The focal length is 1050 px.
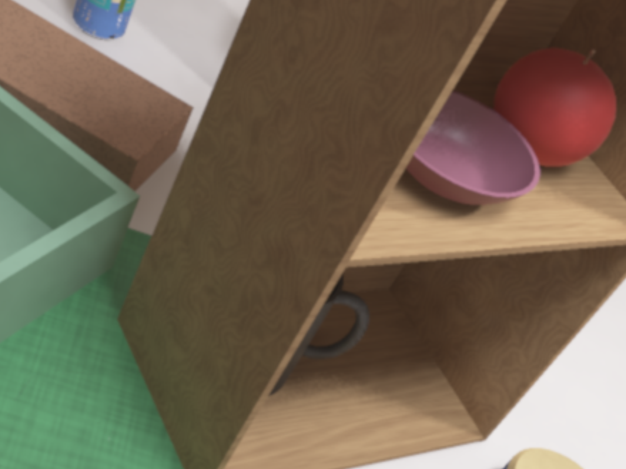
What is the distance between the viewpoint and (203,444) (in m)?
0.667

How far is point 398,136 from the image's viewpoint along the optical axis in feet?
1.635

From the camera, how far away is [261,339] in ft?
1.981

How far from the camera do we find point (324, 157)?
0.547m

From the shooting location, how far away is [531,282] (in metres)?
0.775

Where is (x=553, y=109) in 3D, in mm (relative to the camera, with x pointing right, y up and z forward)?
(144, 75, 644)

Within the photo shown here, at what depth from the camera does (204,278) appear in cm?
65.4

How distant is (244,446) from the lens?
0.718 meters

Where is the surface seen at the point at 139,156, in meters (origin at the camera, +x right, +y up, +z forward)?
(-0.138, 0.062, 0.832)

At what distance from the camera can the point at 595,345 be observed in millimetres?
981

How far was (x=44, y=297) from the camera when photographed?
721 millimetres

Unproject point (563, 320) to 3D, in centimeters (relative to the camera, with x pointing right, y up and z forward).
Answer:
(17.7, -6.1, 75.1)
